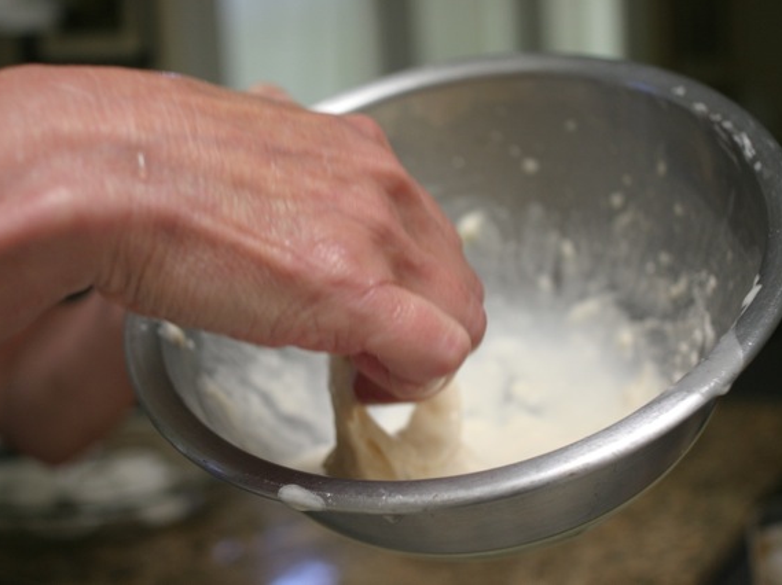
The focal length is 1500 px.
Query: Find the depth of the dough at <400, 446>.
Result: 581 millimetres
